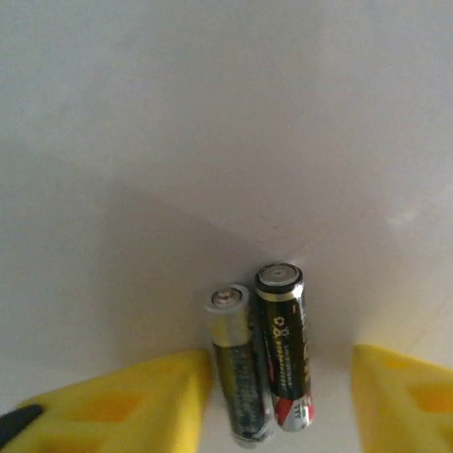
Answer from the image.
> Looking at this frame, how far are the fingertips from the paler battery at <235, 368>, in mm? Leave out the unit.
15
